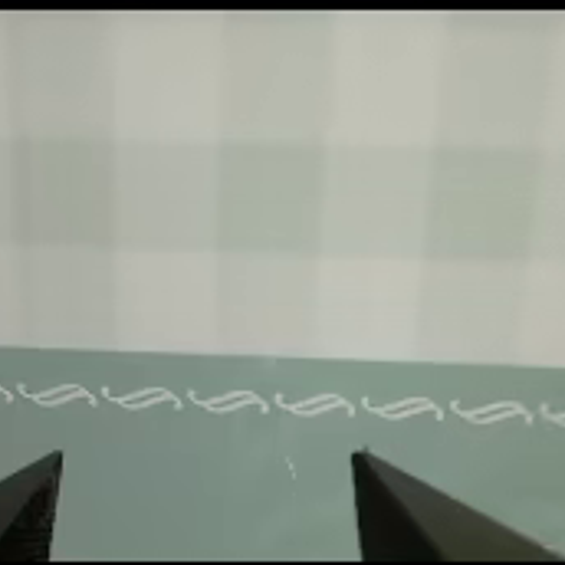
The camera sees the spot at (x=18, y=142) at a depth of 0.292 m.
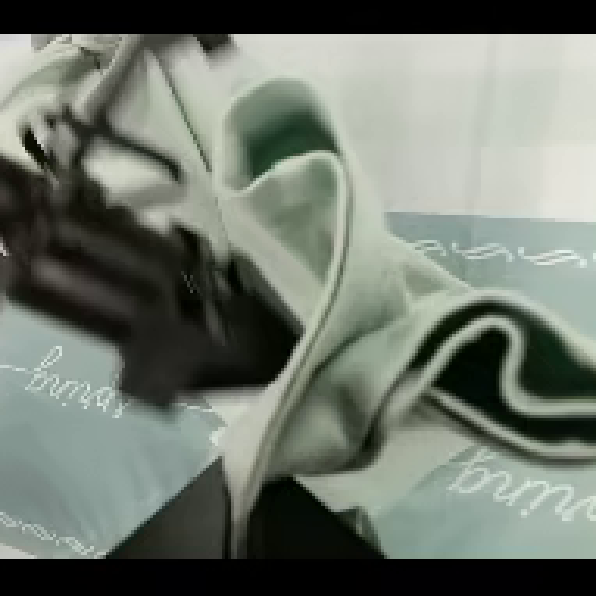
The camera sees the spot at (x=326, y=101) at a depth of 0.456 m.
